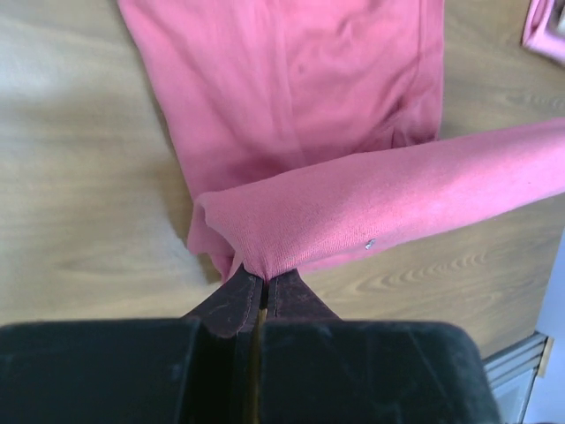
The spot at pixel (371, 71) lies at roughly 12 inches from the camera.
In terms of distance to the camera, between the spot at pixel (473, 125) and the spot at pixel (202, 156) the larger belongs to the spot at pixel (473, 125).
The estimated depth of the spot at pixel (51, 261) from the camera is 8 inches.
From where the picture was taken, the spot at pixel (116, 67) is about 8 inches away.
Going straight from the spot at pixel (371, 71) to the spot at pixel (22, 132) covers 10 inches.
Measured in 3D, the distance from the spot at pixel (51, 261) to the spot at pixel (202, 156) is 4 inches.
